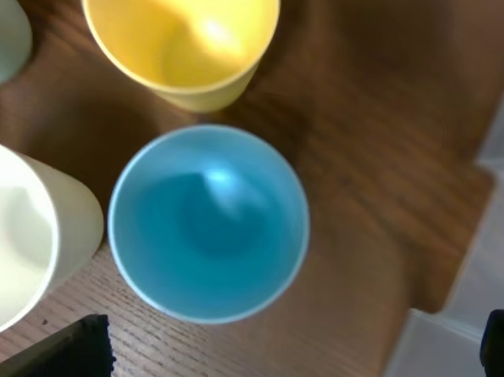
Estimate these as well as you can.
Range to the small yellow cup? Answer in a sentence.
It's about 0.230 m away.
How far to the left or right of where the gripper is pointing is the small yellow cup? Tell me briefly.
Best guess: 0.062 m to the left.
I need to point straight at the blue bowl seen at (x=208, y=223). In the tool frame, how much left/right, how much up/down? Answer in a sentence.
In gripper coordinates, pointing the fingers straight at the blue bowl seen at (x=208, y=223) calls for a shift of 0.047 m to the left and 0.045 m down.
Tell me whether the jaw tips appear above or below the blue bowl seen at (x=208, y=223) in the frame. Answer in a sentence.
In the frame, the jaw tips are below the blue bowl seen at (x=208, y=223).
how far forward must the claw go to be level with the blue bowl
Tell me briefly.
About 0.130 m, forward only.
